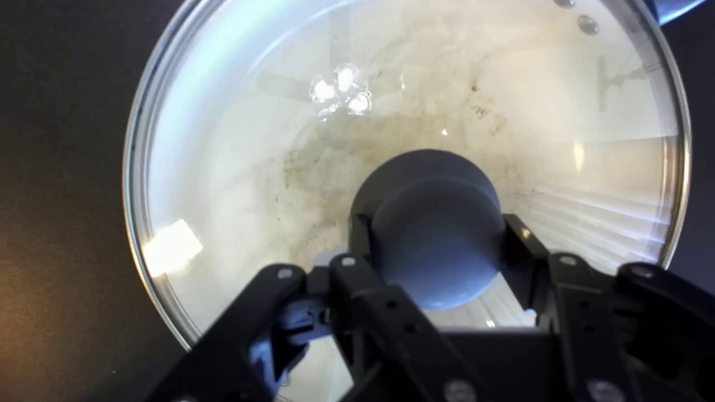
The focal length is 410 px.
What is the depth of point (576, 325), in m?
0.09
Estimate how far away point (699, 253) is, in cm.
28.8
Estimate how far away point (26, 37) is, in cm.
24.5
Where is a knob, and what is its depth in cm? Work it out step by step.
Location: (436, 196)
Edge pixels: (370, 174), (495, 276)
Span in the image = sqrt((495 - 370)^2 + (276 - 174)^2) = 161 px
Real span ≈ 6.5 cm
Distance from the camera = focal length * real span / span in the image = 410 * 6.5 / 161 = 16.6 cm
